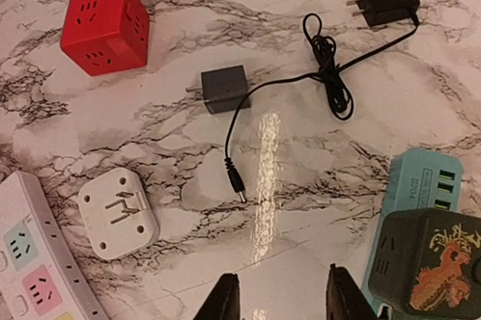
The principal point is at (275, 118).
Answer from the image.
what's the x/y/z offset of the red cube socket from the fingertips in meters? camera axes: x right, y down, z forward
-0.132, -0.120, 0.136
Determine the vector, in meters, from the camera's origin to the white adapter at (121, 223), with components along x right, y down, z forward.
-0.116, 0.079, 0.224
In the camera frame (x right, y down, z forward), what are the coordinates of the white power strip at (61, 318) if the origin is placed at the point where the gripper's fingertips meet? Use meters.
-0.164, 0.101, 0.092
